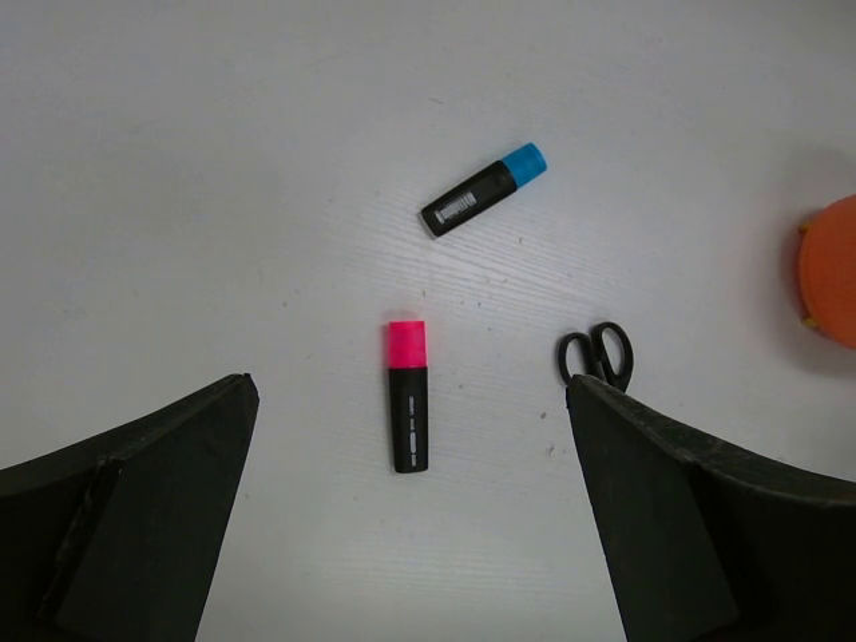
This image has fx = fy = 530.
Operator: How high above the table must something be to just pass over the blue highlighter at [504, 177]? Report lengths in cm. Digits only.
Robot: 1.6
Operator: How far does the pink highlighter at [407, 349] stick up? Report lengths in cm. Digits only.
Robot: 1.6
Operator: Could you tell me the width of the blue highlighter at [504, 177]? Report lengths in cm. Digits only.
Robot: 2.6
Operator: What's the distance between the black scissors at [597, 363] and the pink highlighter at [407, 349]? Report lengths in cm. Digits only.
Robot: 15.5
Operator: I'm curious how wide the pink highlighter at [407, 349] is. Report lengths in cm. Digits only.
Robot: 2.6
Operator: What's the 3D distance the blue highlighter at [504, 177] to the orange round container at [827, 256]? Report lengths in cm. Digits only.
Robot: 28.9
